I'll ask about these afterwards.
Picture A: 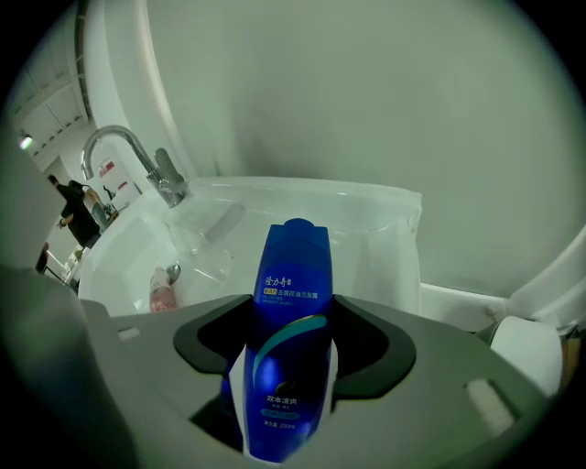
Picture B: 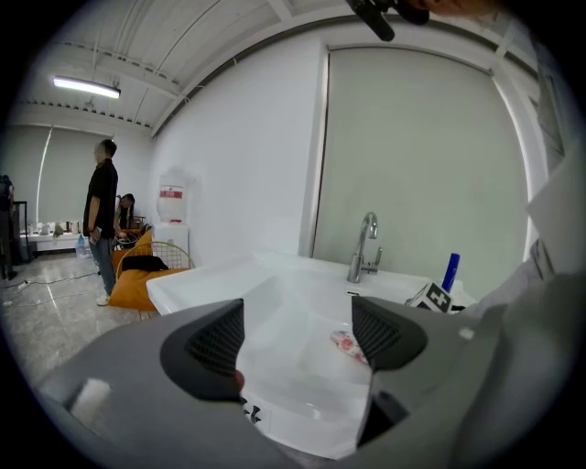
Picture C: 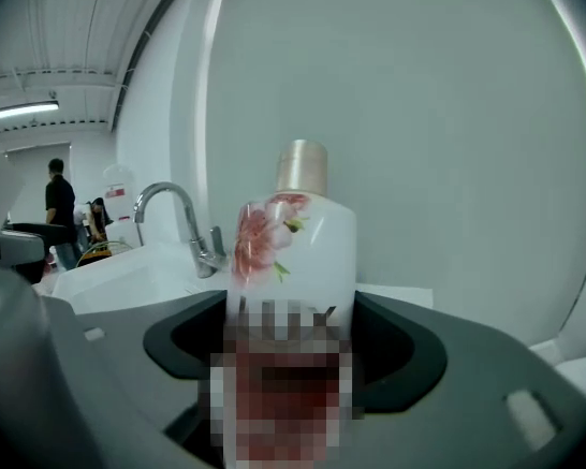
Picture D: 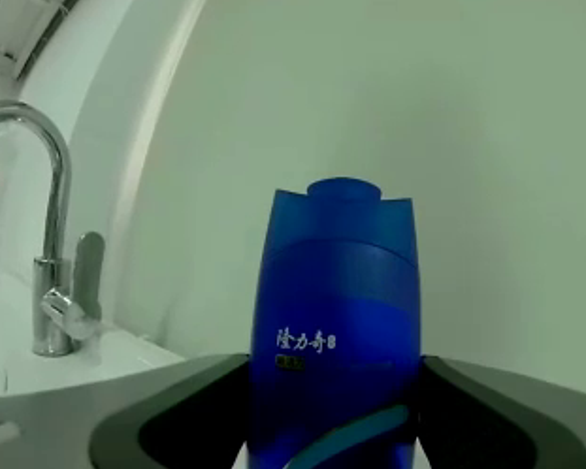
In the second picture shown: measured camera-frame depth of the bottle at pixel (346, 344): 29.8 cm
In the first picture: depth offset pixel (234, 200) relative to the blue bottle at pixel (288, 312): 17.4 cm
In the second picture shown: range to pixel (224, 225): 82.0 cm
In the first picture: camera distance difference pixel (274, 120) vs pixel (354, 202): 9.4 cm
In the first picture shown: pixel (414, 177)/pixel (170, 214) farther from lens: pixel (170, 214)
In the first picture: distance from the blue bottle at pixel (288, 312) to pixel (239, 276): 11.8 cm
